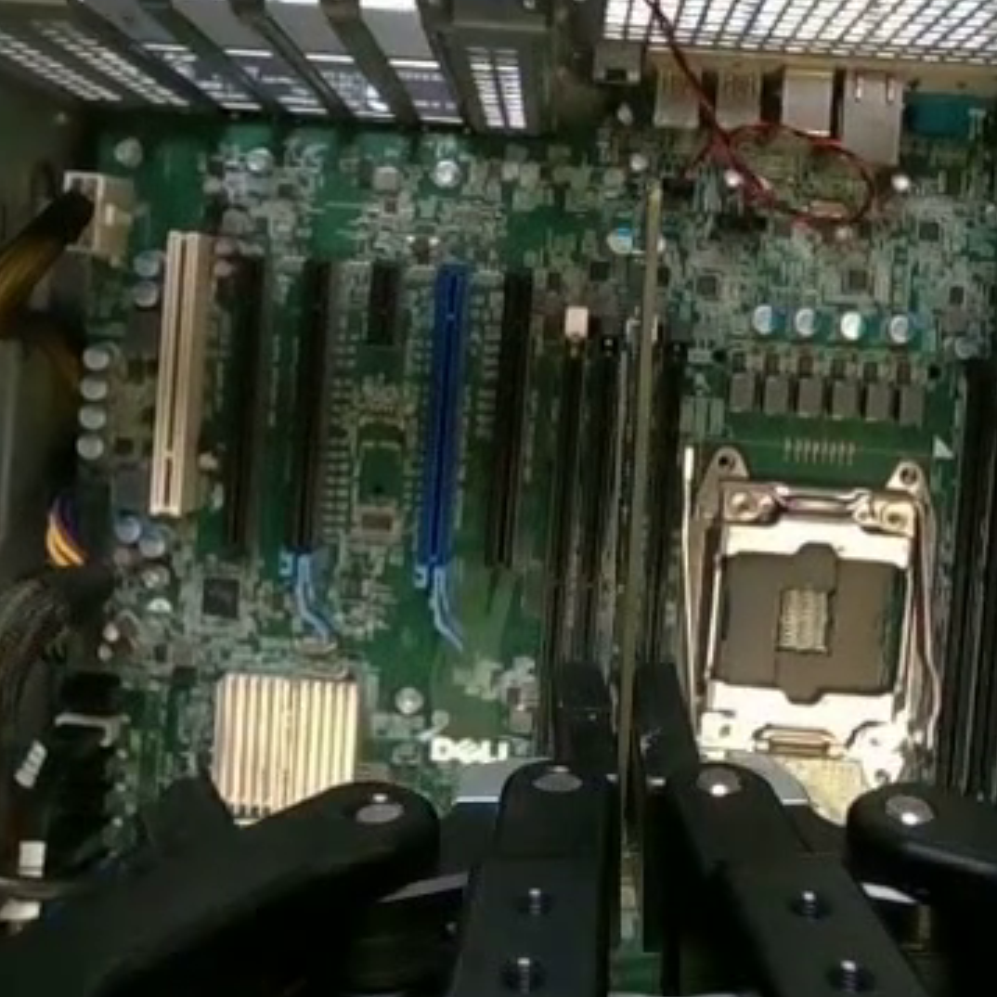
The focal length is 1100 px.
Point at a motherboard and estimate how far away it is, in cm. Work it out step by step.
Location: (421, 394)
Endpoints: (78, 472), (960, 437)
Size in the image = sqrt((960 - 78)^2 + (472 - 437)^2) = 883 px
Physical size ≈ 27.5 cm
Distance from the camera = focal length * physical size / size in the image = 1100 * 27.5 / 883 = 34.3 cm
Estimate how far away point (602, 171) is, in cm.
33.9
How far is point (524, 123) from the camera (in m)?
0.32
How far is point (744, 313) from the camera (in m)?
0.34
